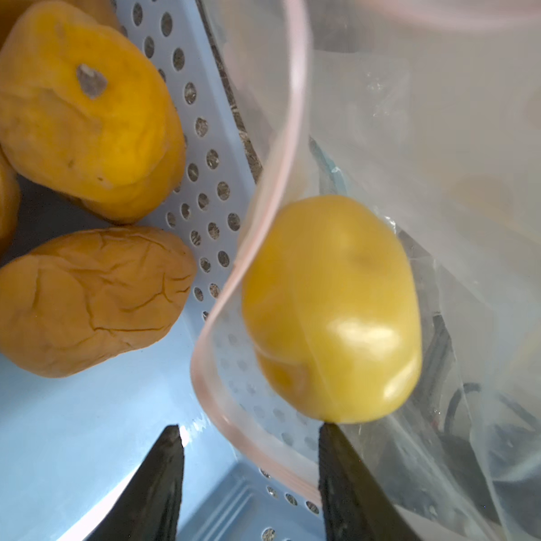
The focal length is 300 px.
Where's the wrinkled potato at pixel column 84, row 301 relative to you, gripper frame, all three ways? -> 6 cm to the left, 3 cm up and 3 cm forward to reach the wrinkled potato at pixel column 84, row 301.
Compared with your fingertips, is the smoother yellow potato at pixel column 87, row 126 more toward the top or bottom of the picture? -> The smoother yellow potato at pixel column 87, row 126 is nearer the top of the picture than the fingertips.
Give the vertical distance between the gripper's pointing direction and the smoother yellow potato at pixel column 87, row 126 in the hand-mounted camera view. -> Around 8 cm up, I think.
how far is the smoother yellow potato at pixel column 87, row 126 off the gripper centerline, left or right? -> Just about 5 cm to the left.
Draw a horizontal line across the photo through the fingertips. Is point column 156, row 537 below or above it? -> In the photo, point column 156, row 537 is below the fingertips.
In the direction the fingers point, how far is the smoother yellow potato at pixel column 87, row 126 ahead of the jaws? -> Something like 4 cm.
